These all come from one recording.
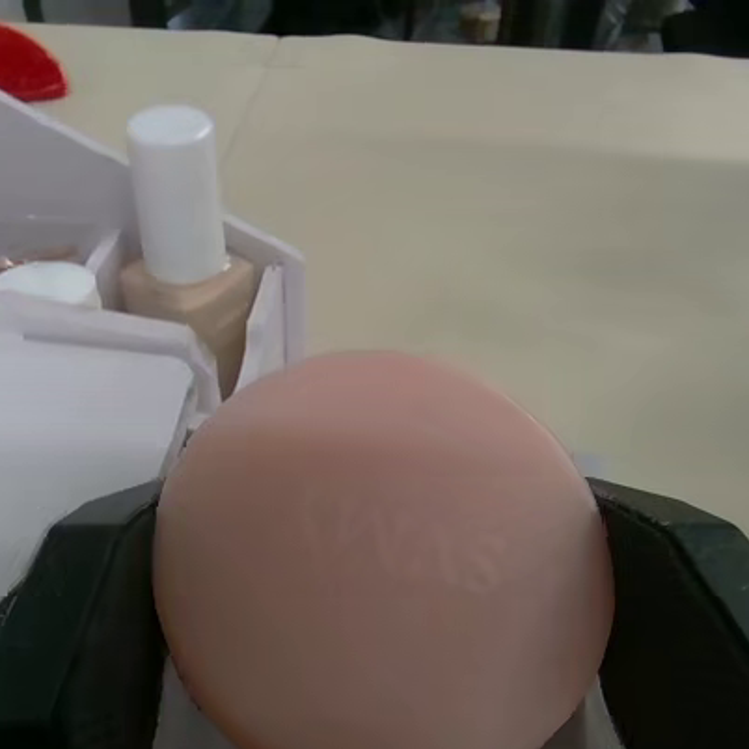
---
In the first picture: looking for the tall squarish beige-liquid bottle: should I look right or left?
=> left
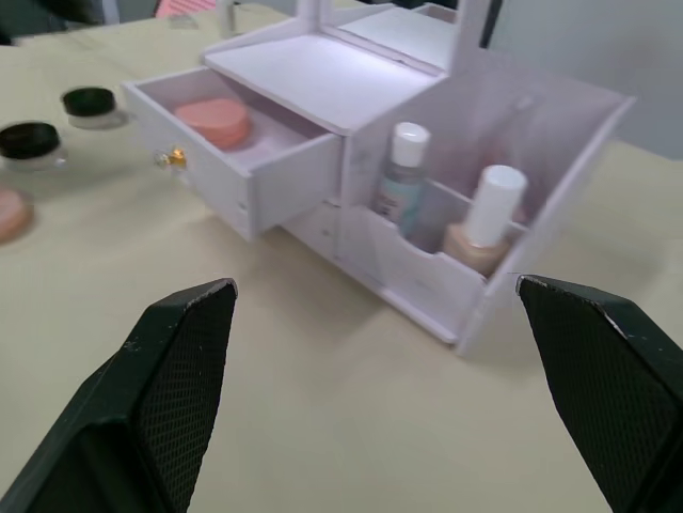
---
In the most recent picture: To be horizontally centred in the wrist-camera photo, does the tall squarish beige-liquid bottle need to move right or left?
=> left
